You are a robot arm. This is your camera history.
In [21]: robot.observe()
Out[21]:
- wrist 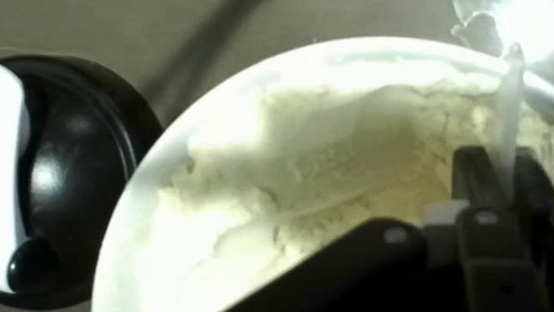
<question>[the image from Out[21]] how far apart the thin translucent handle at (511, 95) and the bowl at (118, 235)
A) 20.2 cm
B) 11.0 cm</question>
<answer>B</answer>
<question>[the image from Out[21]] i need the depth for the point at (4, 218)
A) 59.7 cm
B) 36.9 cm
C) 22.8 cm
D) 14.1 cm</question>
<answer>C</answer>
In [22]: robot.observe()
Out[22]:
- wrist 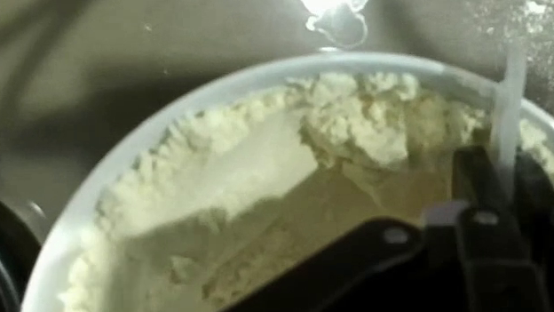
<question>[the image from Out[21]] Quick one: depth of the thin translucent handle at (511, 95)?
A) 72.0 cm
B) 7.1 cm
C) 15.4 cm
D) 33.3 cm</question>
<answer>C</answer>
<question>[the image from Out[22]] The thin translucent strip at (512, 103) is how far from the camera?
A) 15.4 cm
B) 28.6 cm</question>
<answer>A</answer>
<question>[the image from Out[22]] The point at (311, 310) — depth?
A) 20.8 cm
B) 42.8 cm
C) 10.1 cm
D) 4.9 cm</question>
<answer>C</answer>
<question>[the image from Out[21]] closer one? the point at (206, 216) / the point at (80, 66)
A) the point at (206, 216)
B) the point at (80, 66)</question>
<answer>A</answer>
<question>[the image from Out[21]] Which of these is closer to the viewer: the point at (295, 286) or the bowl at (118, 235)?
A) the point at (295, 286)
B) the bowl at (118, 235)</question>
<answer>A</answer>
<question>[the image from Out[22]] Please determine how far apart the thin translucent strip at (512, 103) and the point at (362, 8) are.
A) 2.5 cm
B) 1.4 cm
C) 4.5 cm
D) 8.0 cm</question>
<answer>D</answer>
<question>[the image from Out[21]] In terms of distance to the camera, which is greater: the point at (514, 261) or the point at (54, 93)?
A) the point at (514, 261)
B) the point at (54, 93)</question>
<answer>B</answer>
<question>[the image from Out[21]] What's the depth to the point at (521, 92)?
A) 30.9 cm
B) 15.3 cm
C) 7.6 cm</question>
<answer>B</answer>
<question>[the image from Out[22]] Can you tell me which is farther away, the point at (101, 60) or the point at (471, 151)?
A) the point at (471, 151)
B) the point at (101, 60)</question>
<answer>B</answer>
